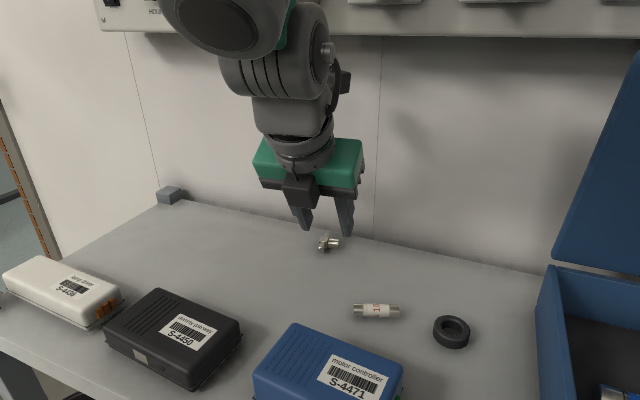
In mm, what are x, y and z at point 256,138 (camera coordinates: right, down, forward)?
(-97, -94, 592)

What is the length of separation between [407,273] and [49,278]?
1.405 ft

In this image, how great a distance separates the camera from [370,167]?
21.04 inches

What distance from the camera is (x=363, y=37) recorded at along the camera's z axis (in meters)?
0.464

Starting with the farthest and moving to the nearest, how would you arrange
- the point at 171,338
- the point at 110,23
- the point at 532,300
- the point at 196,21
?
the point at 110,23, the point at 532,300, the point at 171,338, the point at 196,21

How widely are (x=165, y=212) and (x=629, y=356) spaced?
2.080 feet

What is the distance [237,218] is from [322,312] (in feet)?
0.840

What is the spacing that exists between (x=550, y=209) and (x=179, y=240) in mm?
499

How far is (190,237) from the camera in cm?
58.2

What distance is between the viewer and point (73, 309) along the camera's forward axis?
1.335 feet

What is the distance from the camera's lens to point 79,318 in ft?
1.336

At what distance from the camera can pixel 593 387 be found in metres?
0.324

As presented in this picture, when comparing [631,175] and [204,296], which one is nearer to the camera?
[631,175]

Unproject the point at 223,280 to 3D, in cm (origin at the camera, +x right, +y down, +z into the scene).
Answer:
(-12.2, 10.2, 49.0)

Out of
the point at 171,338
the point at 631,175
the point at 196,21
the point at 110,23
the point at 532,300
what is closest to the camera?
the point at 196,21

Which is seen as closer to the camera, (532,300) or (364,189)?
(532,300)

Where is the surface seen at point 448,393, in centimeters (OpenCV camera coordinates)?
(11.4, 17.2, 34.4)

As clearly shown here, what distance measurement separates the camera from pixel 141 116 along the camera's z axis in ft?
2.205

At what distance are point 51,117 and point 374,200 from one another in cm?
67.5

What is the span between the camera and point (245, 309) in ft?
1.454

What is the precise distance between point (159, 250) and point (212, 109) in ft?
0.745

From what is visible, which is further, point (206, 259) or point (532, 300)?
point (206, 259)

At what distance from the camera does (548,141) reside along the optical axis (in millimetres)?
431
